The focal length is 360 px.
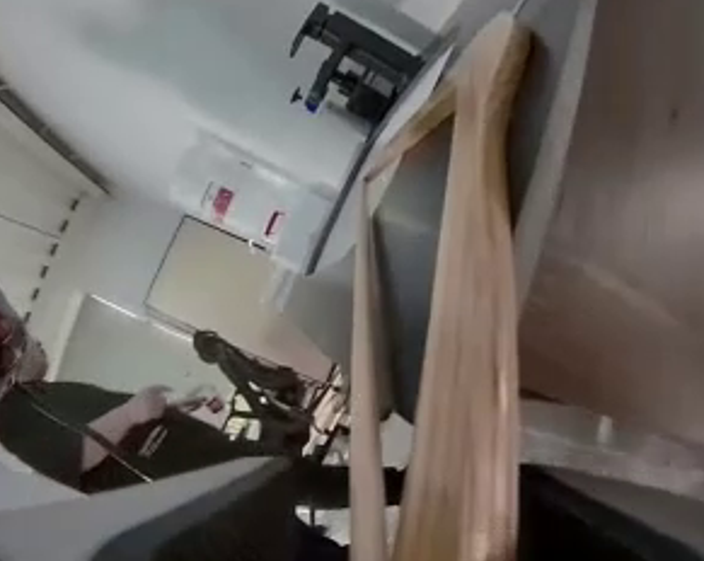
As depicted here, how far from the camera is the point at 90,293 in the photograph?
3.258 meters

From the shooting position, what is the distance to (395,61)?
0.511m

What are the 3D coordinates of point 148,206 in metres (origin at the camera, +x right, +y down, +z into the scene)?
(-1.937, -0.689, 3.275)

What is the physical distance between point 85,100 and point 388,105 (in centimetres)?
157.1

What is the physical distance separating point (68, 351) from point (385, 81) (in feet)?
13.439

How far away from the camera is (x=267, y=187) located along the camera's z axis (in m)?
1.319

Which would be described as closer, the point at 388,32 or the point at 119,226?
the point at 388,32

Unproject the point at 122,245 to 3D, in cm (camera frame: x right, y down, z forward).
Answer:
(-220.6, -32.9, 326.9)

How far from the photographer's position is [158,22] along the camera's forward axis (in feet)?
2.358

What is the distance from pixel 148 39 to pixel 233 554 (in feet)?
3.673

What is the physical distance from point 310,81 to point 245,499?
0.831m

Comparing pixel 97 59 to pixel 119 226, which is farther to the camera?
pixel 119 226

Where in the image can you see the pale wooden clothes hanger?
(463, 455)

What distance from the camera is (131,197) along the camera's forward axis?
128.77 inches

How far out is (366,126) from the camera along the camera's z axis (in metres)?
0.674

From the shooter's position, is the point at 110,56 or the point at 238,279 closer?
the point at 110,56

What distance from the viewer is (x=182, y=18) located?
0.677m

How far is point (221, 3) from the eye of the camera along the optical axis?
60.0 cm
